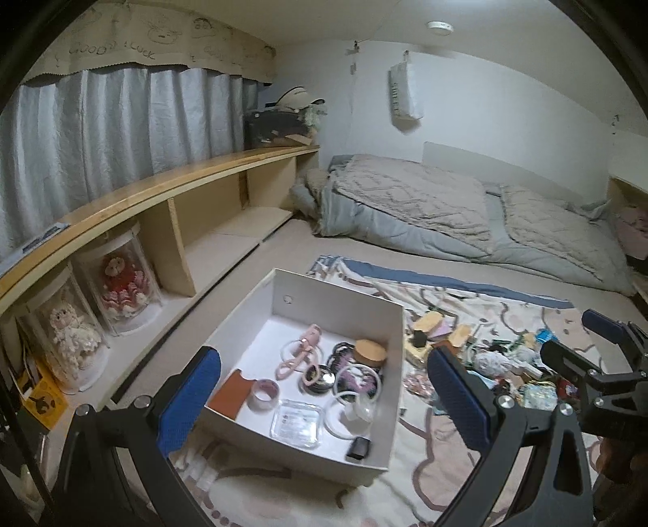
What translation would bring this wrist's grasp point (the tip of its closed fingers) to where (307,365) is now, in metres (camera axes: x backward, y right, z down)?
(-0.272, -0.025, 0.113)

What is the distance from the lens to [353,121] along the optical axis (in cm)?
109.7

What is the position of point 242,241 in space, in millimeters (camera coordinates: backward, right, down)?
(-806, -269, -124)

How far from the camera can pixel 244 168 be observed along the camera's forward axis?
2.106 feet

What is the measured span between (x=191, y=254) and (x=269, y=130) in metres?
0.719

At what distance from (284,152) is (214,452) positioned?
0.929 m

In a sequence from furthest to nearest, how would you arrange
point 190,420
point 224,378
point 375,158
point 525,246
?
point 375,158
point 525,246
point 224,378
point 190,420

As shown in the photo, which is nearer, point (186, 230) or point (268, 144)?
point (186, 230)

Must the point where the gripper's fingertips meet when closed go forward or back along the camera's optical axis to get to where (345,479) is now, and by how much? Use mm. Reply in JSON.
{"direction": "forward", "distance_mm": 102}

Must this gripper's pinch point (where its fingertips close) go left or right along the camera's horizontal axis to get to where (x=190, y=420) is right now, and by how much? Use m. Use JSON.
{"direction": "left", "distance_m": 0.050}

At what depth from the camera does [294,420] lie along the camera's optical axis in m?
0.328

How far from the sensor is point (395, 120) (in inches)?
40.71

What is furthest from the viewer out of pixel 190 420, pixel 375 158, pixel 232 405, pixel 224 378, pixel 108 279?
pixel 375 158

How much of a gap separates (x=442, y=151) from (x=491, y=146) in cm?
29.0

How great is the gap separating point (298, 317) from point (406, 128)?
1.095 metres

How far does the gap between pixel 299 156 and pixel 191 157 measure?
0.673m

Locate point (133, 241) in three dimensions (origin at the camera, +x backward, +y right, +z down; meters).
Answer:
(-0.387, -0.374, -0.073)

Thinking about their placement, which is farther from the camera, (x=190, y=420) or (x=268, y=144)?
(x=268, y=144)

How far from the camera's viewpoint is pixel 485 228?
829 millimetres

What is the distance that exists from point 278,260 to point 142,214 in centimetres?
42.5

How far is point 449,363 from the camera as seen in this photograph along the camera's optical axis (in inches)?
3.41

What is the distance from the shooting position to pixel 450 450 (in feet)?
0.931

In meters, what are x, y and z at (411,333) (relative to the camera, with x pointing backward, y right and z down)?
(-0.521, 0.198, 0.124)

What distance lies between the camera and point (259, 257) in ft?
2.525

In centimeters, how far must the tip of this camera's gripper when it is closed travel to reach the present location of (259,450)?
22.4

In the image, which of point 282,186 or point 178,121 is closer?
point 178,121

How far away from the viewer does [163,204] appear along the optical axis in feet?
1.362
